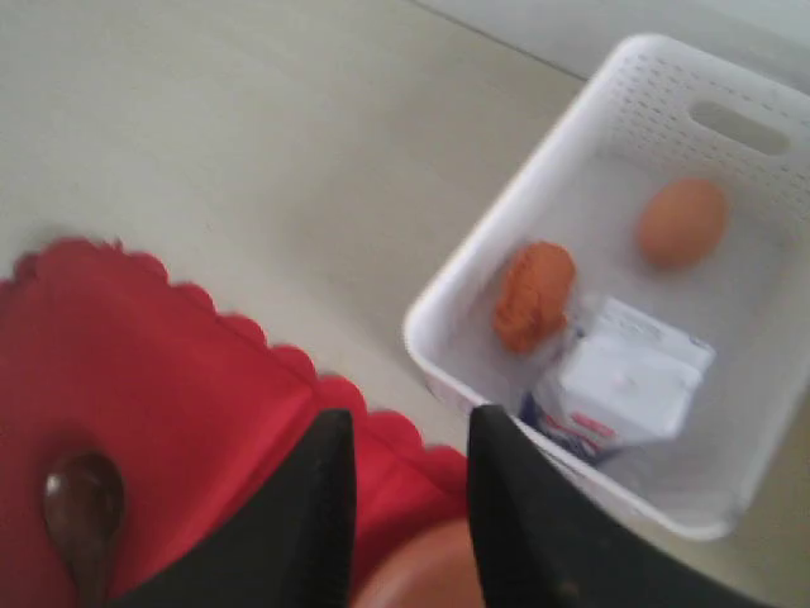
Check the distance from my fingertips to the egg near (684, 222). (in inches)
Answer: 10.9 inches
